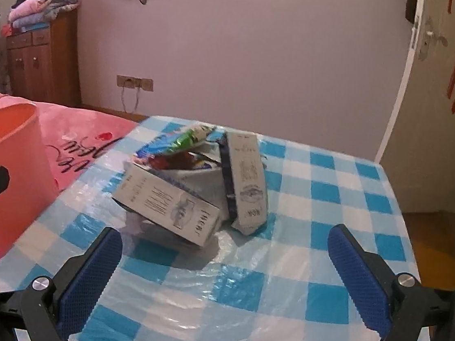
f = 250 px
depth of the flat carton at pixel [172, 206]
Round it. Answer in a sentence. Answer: I'd estimate 30 centimetres.
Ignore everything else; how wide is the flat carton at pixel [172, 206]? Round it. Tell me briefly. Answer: Maybe 6 centimetres.
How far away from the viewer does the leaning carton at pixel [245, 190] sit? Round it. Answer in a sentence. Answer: Its depth is about 34 centimetres.
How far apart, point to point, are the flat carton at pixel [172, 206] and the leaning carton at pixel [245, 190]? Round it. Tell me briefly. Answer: Approximately 10 centimetres.
